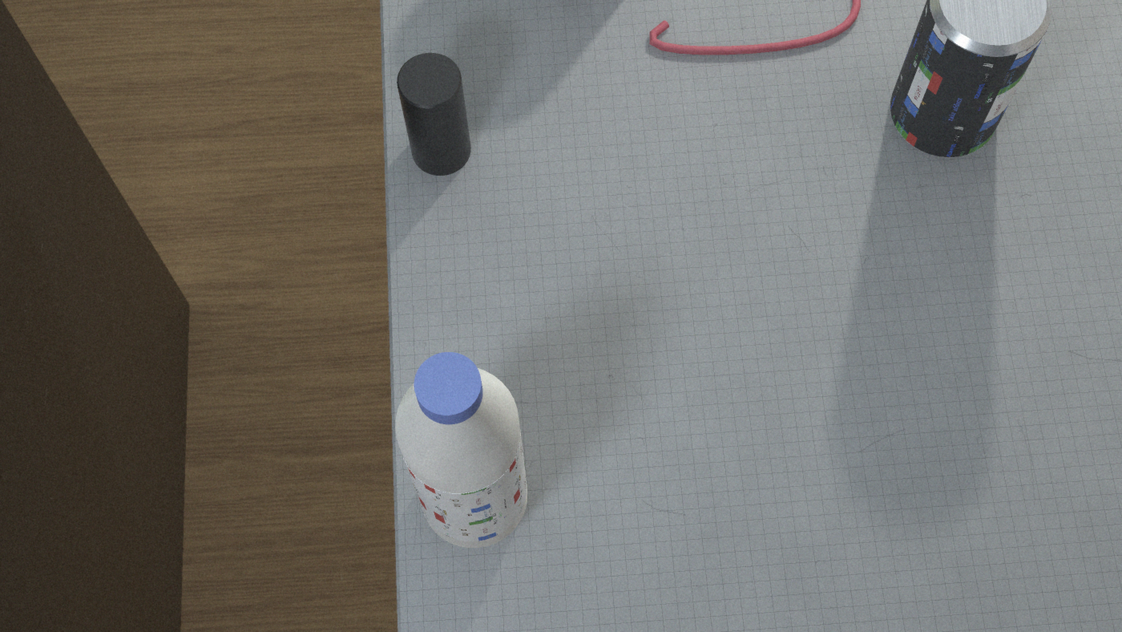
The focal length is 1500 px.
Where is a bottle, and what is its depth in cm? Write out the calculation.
Position in the image: (463, 451)
Opposite edges: (407, 468), (519, 430)
Apparent span = √((519 − 407)² + (468 − 430)²) = 118 px
True span ≈ 5.6 cm
Depth = focal length × true span / apparent span = 1500 × 5.6 / 118 = 71.2 cm
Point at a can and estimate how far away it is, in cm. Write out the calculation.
Position in the image: (964, 71)
Opposite edges: (909, 47), (1016, 87)
Apparent span = √((1016 − 909)² + (87 − 47)²) = 114 px
True span ≈ 6.4 cm
Depth = focal length × true span / apparent span = 1500 × 6.4 / 114 = 84.2 cm
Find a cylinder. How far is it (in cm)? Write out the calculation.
Position in the image: (434, 113)
Opposite edges: (404, 119), (465, 109)
Apparent span = √((465 − 404)² + (119 − 109)²) = 62 px
True span ≈ 3.5 cm
Depth = focal length × true span / apparent span = 1500 × 3.5 / 62 = 84.7 cm
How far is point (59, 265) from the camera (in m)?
1.374
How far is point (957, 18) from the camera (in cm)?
80.8
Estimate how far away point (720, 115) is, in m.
0.927
